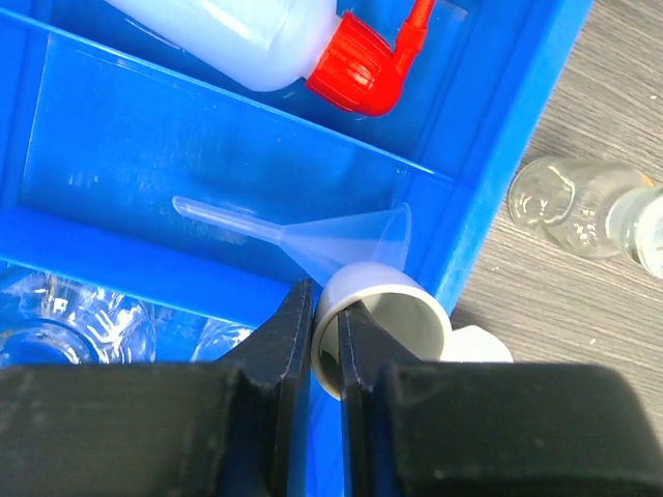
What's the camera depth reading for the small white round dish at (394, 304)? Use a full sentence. The distance from the camera to the small white round dish at (394, 304) is 149 millimetres.
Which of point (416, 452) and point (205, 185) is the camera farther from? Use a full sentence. Of point (416, 452) and point (205, 185), the one farther from the camera is point (205, 185).
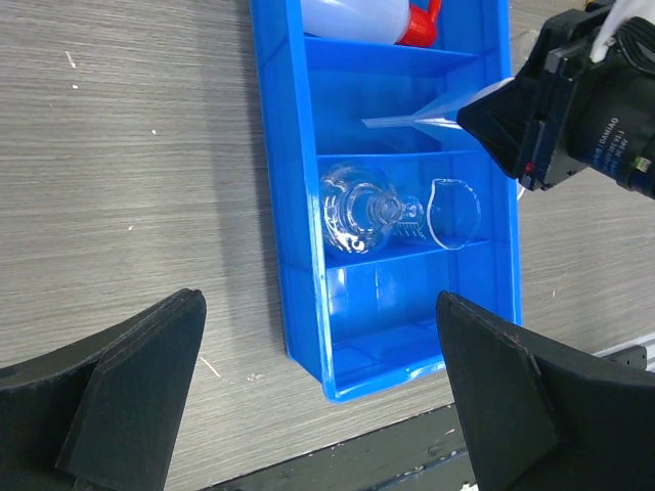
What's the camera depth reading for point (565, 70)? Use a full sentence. The distance from the camera to point (565, 70) is 199 millimetres.
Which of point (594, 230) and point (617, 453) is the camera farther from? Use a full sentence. Of point (594, 230) and point (617, 453), the one farther from the camera is point (594, 230).
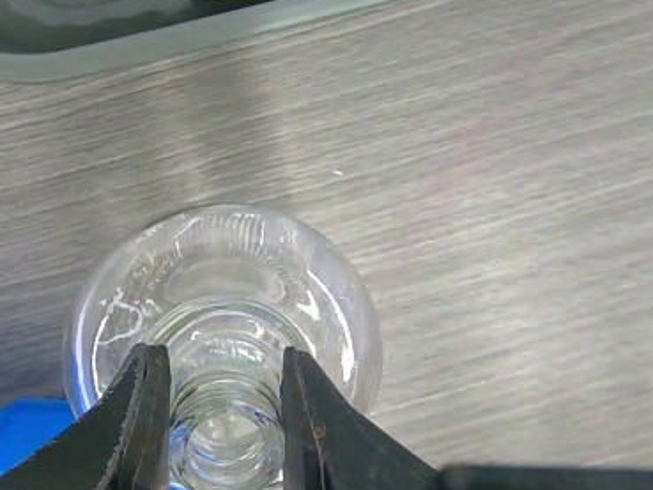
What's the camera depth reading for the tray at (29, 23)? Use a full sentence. The distance from the camera to the tray at (29, 23) is 257 millimetres.
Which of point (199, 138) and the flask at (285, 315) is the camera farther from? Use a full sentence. Of point (199, 138) and the flask at (285, 315), the one farther from the camera is point (199, 138).
